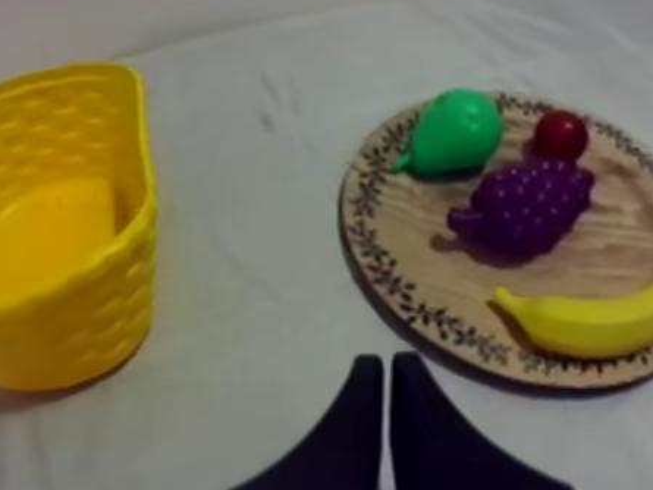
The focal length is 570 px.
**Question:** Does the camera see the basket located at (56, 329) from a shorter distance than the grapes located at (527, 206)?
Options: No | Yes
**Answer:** Yes

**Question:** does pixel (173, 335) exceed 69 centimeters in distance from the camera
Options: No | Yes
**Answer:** No

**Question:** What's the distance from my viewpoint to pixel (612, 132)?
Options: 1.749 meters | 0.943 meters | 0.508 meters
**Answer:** 0.508 meters

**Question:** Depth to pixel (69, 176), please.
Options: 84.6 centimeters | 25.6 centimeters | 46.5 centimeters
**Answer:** 46.5 centimeters

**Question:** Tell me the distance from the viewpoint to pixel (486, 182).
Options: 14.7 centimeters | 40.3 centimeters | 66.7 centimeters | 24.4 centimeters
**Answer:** 40.3 centimeters

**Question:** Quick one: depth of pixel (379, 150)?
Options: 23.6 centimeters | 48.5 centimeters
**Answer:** 48.5 centimeters

